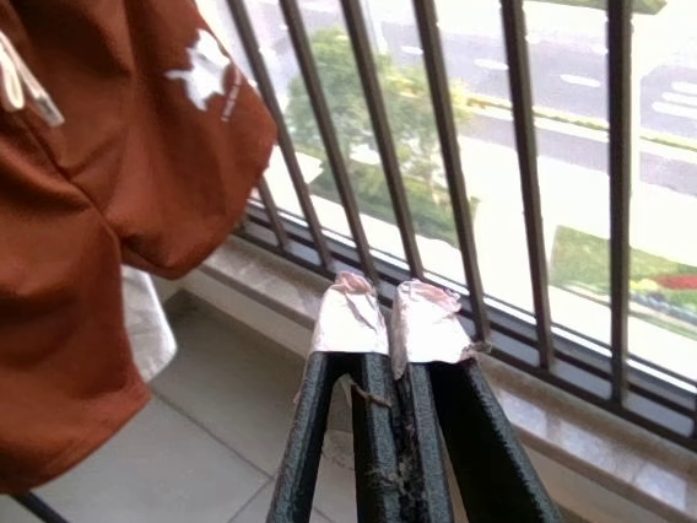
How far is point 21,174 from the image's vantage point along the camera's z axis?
535 millimetres

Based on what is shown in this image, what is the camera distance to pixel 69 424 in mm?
567

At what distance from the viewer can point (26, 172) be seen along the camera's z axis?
53.8 centimetres

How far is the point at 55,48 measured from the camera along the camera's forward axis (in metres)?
0.58

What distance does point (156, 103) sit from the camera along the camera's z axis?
63.7 cm

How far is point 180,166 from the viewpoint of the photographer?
2.142 feet

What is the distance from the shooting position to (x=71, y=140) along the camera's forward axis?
0.58 meters

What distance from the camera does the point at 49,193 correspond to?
0.55 meters

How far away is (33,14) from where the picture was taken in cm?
56.1

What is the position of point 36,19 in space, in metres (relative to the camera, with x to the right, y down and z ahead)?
(-0.220, -0.169, 0.563)
